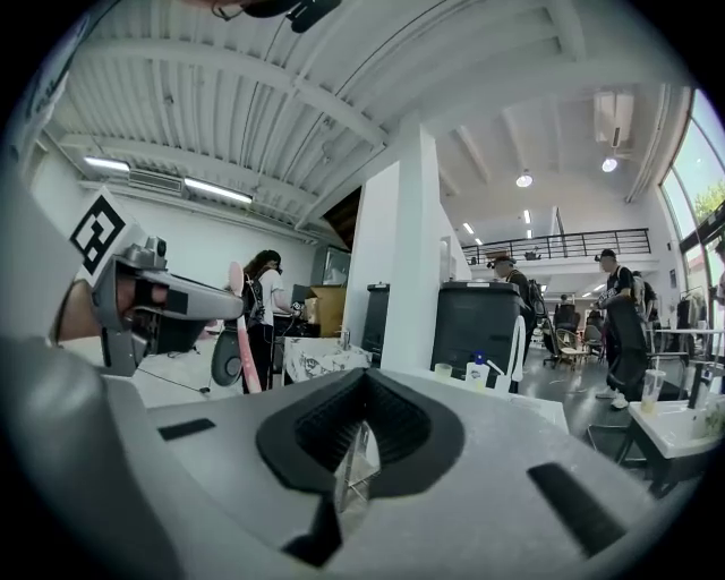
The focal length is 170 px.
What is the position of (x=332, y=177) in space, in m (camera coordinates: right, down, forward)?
(-0.425, -1.408, 2.009)

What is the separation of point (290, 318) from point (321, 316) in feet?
1.008

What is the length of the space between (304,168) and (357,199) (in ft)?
2.679

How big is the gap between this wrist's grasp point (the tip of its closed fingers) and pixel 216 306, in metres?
0.132

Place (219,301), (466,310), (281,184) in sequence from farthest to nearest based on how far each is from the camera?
(281,184)
(466,310)
(219,301)

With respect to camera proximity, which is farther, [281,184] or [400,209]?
[281,184]

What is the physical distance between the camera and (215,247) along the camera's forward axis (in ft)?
8.063

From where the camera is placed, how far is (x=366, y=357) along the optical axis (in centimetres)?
102.0

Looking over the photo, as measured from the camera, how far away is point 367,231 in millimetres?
1776

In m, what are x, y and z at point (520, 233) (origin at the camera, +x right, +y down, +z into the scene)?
(4.283, -1.410, 3.673)

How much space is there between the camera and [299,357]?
89.1 centimetres

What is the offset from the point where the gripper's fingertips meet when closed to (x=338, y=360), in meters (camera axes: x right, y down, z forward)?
(-0.140, 0.363, 0.784)

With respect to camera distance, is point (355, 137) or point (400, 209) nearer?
point (400, 209)

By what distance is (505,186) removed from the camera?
11.916ft

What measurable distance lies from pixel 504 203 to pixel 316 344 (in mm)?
5654

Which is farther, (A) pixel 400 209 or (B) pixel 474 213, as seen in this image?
(B) pixel 474 213

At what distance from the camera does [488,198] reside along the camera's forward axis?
401.4 cm

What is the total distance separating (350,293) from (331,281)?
78.7cm

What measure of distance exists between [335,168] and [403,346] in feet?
6.936

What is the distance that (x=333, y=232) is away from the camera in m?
3.258

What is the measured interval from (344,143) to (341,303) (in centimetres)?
173.8

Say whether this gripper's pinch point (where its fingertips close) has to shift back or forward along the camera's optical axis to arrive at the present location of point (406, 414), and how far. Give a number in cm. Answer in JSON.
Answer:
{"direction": "back", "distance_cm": 3.5}

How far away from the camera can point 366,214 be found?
1.775 meters

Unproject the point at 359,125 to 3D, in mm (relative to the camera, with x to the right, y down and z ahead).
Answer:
(-47, -1409, 1188)

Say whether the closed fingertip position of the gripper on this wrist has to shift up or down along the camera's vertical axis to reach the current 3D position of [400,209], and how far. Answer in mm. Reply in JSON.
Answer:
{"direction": "up", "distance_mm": 545}

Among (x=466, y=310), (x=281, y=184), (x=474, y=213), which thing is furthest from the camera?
(x=474, y=213)

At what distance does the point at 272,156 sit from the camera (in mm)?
1664
